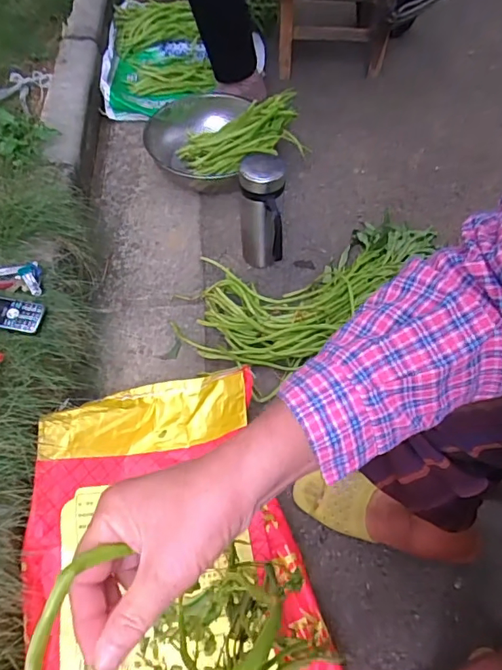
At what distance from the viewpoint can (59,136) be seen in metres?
1.051

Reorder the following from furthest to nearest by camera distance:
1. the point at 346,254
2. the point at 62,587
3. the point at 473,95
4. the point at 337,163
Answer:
the point at 473,95
the point at 337,163
the point at 346,254
the point at 62,587

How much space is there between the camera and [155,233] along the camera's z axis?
3.524ft

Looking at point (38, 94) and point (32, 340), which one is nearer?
point (32, 340)

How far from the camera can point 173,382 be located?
0.827 metres

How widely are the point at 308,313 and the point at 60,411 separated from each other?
45.3 centimetres

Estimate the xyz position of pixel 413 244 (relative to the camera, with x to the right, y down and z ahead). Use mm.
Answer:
(340, -189, 1006)

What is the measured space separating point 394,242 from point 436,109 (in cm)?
54.9

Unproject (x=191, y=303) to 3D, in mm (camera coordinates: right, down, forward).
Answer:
(-120, -63, 975)

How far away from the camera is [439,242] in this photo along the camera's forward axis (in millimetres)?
1038

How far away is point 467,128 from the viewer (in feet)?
4.186

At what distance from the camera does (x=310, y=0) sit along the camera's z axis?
51.09 inches

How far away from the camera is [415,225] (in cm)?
107.1

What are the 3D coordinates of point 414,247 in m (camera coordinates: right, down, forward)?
(0.341, -0.182, 1.001)

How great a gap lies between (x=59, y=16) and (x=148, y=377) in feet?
4.131

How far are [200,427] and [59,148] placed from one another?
0.700m

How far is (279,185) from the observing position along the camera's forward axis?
0.854 metres

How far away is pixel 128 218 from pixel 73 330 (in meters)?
0.393

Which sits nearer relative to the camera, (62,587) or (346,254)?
(62,587)

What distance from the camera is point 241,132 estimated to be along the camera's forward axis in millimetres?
1116

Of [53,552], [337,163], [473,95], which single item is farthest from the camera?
[473,95]

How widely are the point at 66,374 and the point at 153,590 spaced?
0.565m
